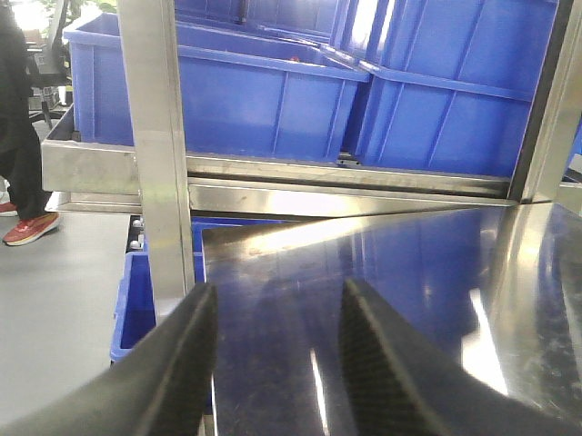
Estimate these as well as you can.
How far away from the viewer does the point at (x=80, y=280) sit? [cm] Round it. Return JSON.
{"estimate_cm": 197}
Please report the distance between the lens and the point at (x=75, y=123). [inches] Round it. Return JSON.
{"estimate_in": 28}
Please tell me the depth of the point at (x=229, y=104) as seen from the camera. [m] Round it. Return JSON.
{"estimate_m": 0.73}
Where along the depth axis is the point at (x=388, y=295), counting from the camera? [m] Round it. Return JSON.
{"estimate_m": 0.53}
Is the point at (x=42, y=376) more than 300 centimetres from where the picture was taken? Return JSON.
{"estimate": false}
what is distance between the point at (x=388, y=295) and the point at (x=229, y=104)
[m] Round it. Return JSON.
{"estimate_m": 0.40}
